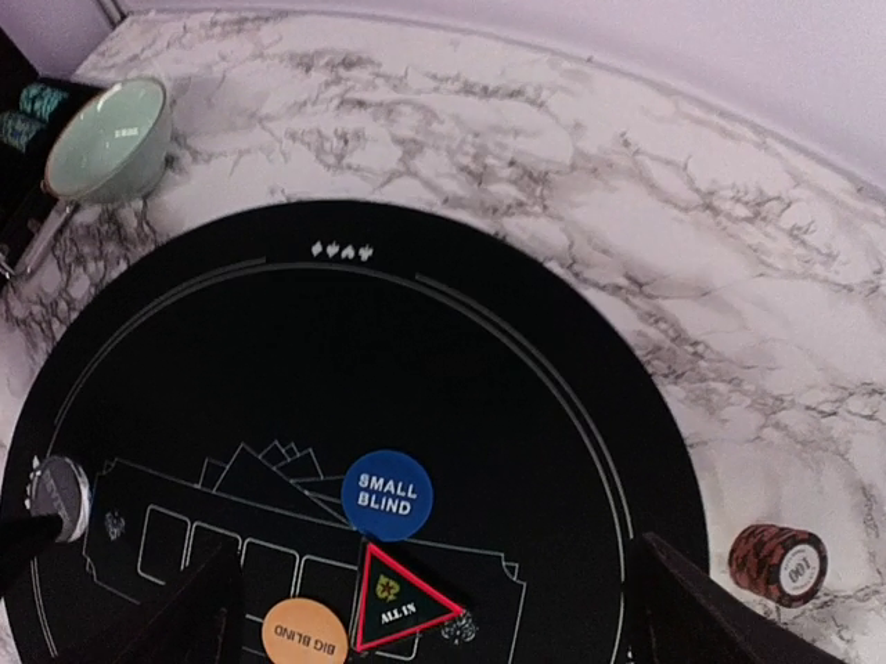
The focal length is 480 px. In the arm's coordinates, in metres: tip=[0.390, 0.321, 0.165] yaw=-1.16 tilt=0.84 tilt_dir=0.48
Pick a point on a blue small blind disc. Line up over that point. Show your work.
Blue small blind disc: at (388, 494)
Spot straight below the gripper: (455, 536)
Offset right in the image ≈ -0.035 m
Offset up in the image ≈ 0.023 m
Image right, in the arm's axes = (cos(yaw), sin(yaw)) = (cos(-1.16), sin(-1.16)) = (0.399, -0.917)
Image up, in the arm's axes = (-sin(yaw), cos(yaw)) = (0.917, 0.399)
Move = offset right · image right + offset up · image up = -0.035 · (0.399, -0.917) + 0.023 · (0.917, 0.399) = (0.007, 0.041) m
New position = tip + move = (0.390, 0.321) + (0.007, 0.041) = (0.397, 0.362) m
Length of the move = √(0.007² + 0.041²) = 0.042 m
Lined up before the move (within 0.02 m)? 0.042 ≥ 0.02, so no
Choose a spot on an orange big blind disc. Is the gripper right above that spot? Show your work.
Orange big blind disc: at (303, 637)
Spot straight below the gripper: (455, 536)
Offset right in the image ≈ -0.081 m
Offset up in the image ≈ -0.059 m
Image right, in the arm's axes = (cos(yaw), sin(yaw)) = (cos(-1.16), sin(-1.16)) = (0.399, -0.917)
Image up, in the arm's axes = (-sin(yaw), cos(yaw)) = (0.917, 0.399)
Move = offset right · image right + offset up · image up = -0.081 · (0.399, -0.917) + (-0.059) · (0.917, 0.399) = (-0.086, 0.051) m
New position = tip + move = (0.390, 0.321) + (-0.086, 0.051) = (0.304, 0.372) m
Length of the move = √((-0.086)² + 0.051²) = 0.100 m
Lined up (within 0.02 m)? 0.100 ≥ 0.02, so no
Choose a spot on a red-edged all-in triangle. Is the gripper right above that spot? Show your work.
Red-edged all-in triangle: at (398, 602)
Spot straight below the gripper: (455, 536)
Offset right in the image ≈ -0.029 m
Offset up in the image ≈ -0.035 m
Image right, in the arm's axes = (cos(yaw), sin(yaw)) = (cos(-1.16), sin(-1.16)) = (0.399, -0.917)
Image up, in the arm's axes = (-sin(yaw), cos(yaw)) = (0.917, 0.399)
Move = offset right · image right + offset up · image up = -0.029 · (0.399, -0.917) + (-0.035) · (0.917, 0.399) = (-0.044, 0.013) m
New position = tip + move = (0.390, 0.321) + (-0.044, 0.013) = (0.346, 0.334) m
Length of the move = √((-0.044)² + 0.013²) = 0.046 m
Lined up (within 0.02 m)? 0.046 ≥ 0.02, so no
